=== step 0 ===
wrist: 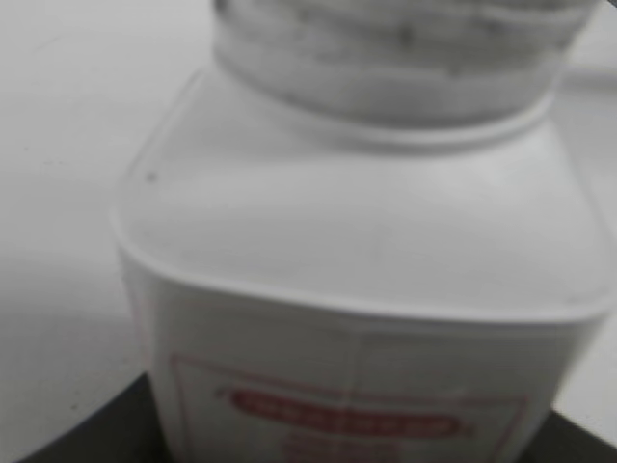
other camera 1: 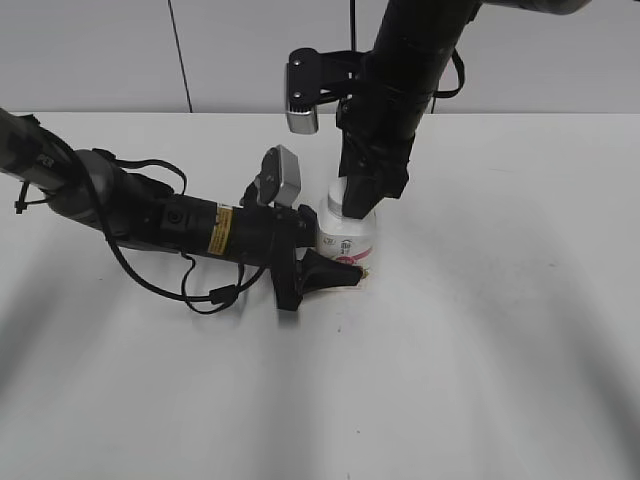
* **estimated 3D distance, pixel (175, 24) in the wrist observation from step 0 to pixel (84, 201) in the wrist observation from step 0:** 18.5 cm
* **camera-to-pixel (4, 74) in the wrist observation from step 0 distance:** 26.0 cm
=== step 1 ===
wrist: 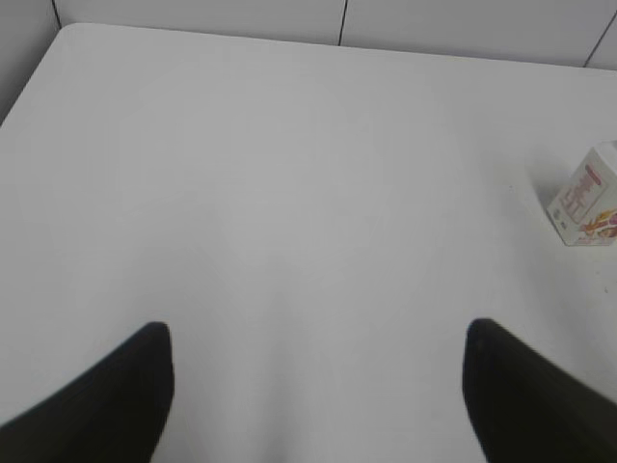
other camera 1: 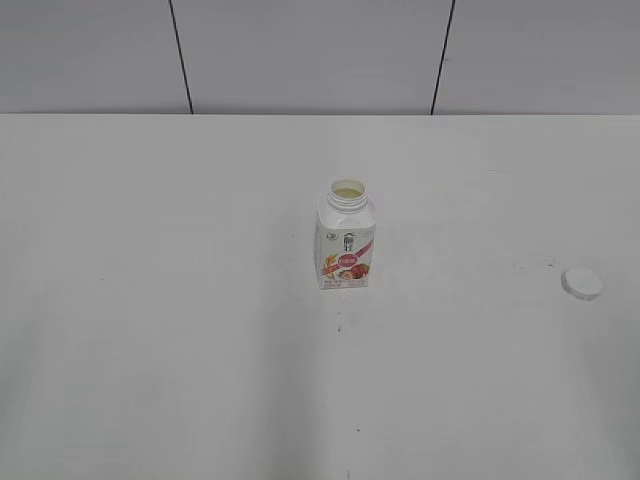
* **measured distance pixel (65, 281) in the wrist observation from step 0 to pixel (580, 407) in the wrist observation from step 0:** 16.4 cm
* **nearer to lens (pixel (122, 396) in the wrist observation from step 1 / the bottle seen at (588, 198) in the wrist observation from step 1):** pixel (122, 396) in the wrist observation from step 1
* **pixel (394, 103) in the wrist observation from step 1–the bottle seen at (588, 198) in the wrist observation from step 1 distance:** 26.2 cm
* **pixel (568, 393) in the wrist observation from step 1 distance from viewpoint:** 8.0 cm
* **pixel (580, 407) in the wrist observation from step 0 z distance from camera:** 13.7 cm
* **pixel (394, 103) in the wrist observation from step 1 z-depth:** 61.9 cm
